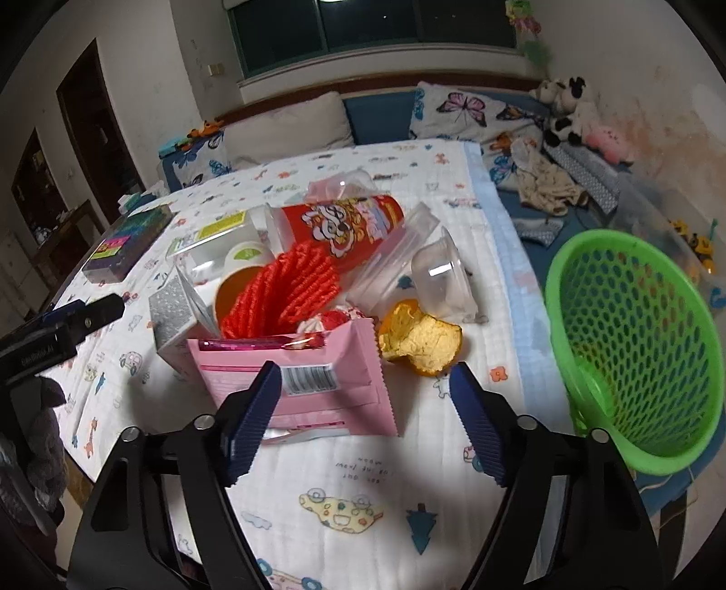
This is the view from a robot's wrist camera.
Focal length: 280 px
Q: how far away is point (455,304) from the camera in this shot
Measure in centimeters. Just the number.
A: 18.5
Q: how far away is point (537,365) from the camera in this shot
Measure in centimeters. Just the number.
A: 16.7
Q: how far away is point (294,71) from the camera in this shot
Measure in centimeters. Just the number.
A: 145.7
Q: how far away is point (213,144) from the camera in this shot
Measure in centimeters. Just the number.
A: 113.6
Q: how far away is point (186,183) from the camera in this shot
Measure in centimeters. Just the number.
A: 125.1
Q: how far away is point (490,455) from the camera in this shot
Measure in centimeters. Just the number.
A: 6.8
